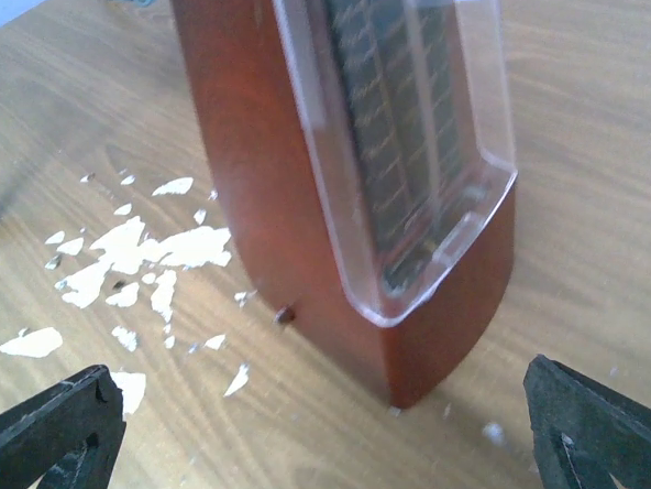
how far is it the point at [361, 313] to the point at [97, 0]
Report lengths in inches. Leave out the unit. 21.1
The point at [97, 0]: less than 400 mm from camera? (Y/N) N.
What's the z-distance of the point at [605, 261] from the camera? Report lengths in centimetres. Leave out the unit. 19.7
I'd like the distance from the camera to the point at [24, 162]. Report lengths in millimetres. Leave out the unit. 327
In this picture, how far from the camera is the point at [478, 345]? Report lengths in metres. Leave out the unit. 0.186
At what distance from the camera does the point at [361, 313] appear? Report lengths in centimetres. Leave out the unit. 13.9
